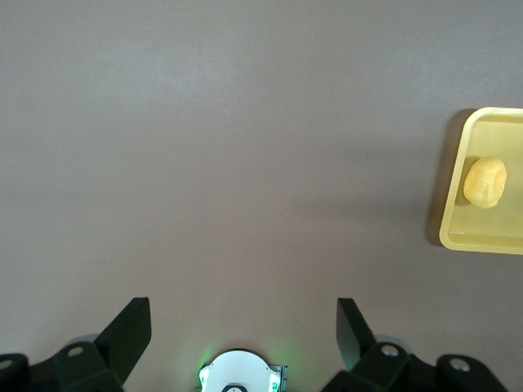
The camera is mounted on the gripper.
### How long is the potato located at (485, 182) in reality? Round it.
Around 9cm.

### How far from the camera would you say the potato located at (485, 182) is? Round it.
Around 54cm.

